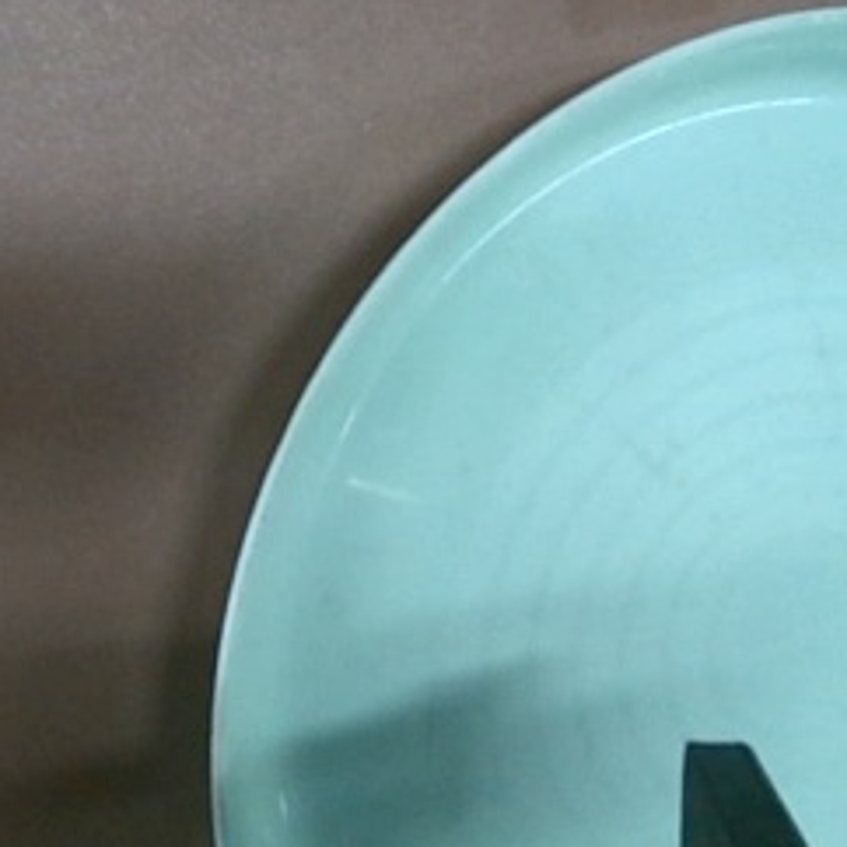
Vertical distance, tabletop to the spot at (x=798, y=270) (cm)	0.0
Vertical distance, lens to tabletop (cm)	16.9
